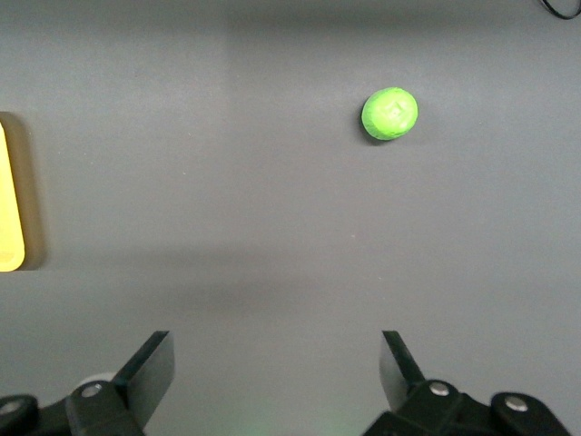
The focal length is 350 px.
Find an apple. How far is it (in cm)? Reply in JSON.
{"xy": [391, 113], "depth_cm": 46.9}
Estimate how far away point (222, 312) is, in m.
0.606
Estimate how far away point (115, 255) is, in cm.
59.1
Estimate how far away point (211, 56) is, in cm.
52.2
